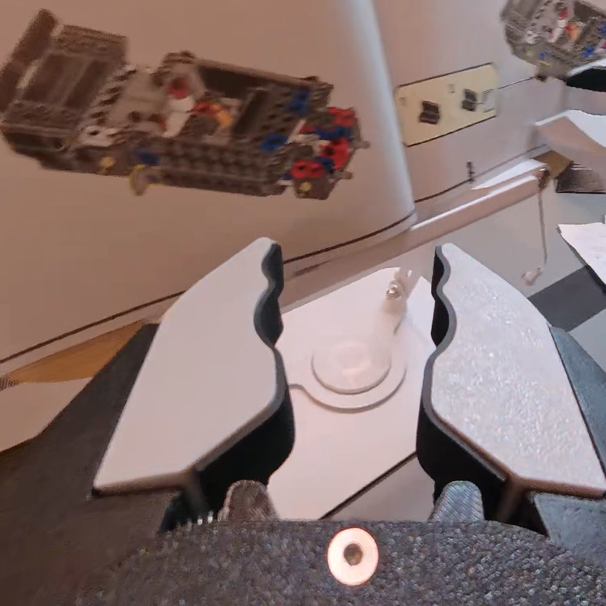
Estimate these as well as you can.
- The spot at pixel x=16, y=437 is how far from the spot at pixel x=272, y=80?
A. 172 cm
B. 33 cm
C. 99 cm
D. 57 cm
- B.
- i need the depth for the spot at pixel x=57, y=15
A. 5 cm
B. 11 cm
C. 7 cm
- B.
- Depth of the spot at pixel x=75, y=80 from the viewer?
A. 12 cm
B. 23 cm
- A.
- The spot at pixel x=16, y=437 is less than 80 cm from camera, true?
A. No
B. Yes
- B.
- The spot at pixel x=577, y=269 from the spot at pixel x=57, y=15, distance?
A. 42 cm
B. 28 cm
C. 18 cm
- A.
